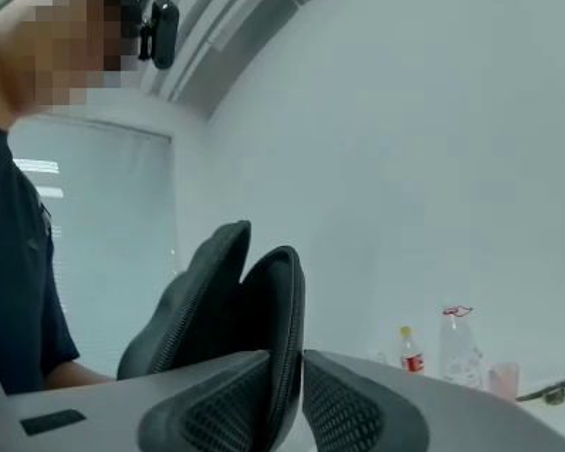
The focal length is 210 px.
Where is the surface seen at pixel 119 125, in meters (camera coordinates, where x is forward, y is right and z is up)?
(1.213, -1.112, 0.709)

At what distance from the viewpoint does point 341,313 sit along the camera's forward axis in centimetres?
70.6

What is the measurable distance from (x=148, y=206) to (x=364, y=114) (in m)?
1.25

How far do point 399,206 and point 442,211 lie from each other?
4.99 inches

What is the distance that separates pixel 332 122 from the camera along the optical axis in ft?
2.66

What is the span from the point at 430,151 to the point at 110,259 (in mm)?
1473

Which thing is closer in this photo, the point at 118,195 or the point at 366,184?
the point at 366,184

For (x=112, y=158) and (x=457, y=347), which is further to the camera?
(x=112, y=158)

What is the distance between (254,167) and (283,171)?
23.4cm

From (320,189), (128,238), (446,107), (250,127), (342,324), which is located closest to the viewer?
(446,107)

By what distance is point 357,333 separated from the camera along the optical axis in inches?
25.65

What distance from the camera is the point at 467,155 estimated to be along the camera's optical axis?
46.6cm

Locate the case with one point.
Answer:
(261, 296)

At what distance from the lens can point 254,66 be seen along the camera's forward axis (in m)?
1.30

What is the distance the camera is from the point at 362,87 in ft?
2.36

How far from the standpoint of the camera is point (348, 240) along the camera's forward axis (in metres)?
0.72

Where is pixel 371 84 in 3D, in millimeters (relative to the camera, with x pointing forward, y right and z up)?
(695, 325, 533)

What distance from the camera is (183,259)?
3.975 ft
